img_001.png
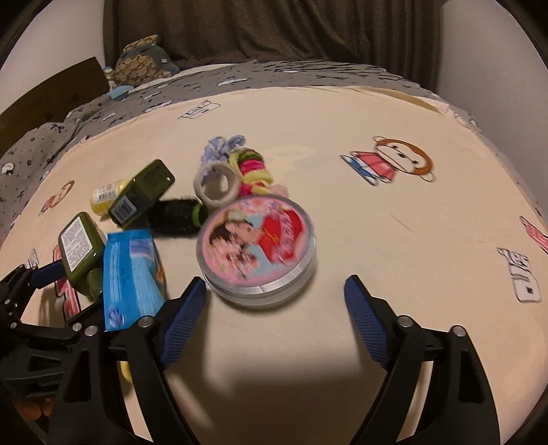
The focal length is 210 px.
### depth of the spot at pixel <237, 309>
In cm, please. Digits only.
11.4

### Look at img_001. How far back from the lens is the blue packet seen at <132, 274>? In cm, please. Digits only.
10.5

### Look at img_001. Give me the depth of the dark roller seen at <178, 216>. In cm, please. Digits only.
14.3

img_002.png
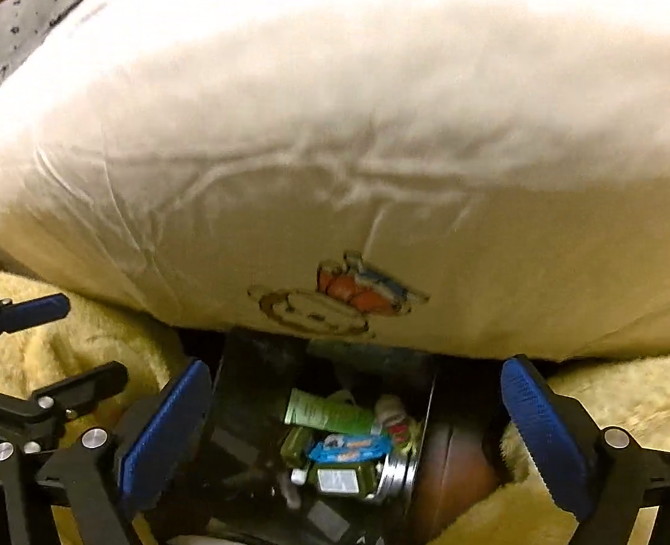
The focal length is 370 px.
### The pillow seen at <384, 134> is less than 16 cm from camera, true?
yes

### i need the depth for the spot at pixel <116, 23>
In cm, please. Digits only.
18.3

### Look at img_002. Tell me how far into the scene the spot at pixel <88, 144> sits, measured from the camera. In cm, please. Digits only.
15.6

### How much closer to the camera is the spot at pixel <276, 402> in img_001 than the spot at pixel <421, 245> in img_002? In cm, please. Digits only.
6.7

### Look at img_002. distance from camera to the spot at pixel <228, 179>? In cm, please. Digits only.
14.2

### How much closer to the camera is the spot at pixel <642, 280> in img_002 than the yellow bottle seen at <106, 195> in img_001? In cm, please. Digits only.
4.7

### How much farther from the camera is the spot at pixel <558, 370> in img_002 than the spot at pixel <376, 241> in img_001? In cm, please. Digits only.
11.7

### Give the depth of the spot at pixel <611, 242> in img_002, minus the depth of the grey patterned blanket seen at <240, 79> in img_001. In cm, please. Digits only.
-40.2

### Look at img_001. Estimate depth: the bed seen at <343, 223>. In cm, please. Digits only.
14.8

